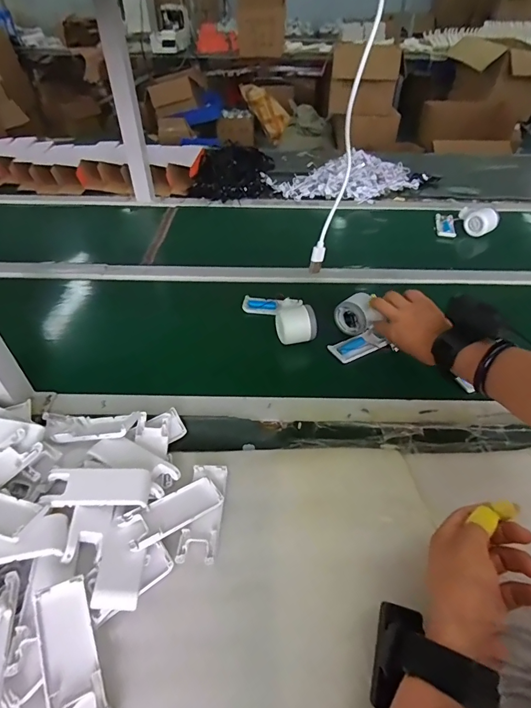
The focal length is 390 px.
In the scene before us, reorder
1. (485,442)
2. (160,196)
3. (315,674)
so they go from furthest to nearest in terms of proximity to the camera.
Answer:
1. (160,196)
2. (485,442)
3. (315,674)

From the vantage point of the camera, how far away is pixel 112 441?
0.453 meters

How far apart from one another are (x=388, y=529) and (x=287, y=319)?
325 millimetres

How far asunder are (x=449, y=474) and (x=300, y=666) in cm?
26.2

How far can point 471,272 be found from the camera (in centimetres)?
80.9

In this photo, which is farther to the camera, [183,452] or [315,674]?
[183,452]

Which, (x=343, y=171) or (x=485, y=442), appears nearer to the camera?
(x=485, y=442)

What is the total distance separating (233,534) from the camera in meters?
0.406

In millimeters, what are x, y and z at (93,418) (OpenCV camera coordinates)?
(-215, 81, 495)

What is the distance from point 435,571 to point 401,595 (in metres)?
0.072

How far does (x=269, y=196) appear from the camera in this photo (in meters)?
1.070

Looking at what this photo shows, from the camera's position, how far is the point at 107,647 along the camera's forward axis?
0.338 m

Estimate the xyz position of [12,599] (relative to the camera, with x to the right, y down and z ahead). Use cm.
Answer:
(-22.0, 21.4, 34.5)

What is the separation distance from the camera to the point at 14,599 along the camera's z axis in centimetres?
34.6

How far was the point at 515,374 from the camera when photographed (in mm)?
408

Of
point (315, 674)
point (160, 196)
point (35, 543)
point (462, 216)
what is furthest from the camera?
point (160, 196)

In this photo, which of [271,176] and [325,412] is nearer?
[325,412]

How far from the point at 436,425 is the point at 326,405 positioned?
0.479 feet

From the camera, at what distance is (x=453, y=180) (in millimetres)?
1564

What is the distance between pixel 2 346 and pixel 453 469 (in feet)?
1.873

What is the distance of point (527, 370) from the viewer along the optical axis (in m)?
0.402

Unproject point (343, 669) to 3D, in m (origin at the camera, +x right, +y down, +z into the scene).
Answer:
(0.064, 0.258, 0.325)

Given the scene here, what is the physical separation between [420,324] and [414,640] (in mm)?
369
